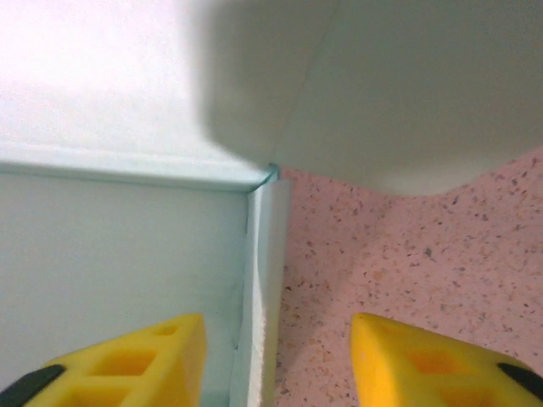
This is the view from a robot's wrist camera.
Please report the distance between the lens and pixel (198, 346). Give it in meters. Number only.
0.088
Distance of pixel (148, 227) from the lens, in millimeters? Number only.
128
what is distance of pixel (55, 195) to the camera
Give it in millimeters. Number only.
122
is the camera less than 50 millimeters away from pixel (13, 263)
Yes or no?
No.
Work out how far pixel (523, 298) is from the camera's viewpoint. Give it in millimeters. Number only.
160
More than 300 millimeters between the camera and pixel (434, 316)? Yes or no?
No.
